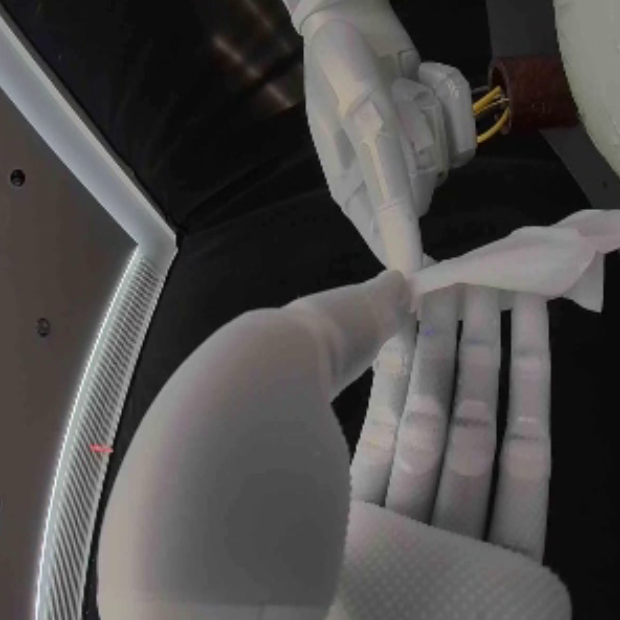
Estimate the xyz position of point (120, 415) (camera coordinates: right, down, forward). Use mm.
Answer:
(-927, 374, 1169)

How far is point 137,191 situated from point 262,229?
811 millimetres

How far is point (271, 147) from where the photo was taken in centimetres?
120.7

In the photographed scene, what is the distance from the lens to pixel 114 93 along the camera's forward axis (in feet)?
3.463

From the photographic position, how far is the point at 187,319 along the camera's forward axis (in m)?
1.184

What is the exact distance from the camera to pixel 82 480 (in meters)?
0.939

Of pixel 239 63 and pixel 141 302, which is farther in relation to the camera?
pixel 141 302

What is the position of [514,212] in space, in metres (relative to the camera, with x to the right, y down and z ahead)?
(0.531, -0.228, 0.632)

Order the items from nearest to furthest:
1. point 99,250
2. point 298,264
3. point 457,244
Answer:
point 457,244
point 298,264
point 99,250

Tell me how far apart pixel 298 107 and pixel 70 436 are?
1468 millimetres

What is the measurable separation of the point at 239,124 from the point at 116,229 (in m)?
0.742

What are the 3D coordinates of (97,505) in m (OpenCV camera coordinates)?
(-0.994, 0.667, 0.963)

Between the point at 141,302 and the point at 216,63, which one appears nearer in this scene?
the point at 216,63

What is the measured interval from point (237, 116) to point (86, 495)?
1.480 m

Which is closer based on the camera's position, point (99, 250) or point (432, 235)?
point (432, 235)

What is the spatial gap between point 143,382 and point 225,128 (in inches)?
38.64

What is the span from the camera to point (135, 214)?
53.38 inches

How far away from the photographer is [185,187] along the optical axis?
1.393m

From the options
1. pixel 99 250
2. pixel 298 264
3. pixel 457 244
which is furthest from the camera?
pixel 99 250

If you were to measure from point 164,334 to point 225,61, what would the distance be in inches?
38.44

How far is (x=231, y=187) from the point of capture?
4.487 ft

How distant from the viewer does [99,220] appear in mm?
1188

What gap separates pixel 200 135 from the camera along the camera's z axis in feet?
3.926
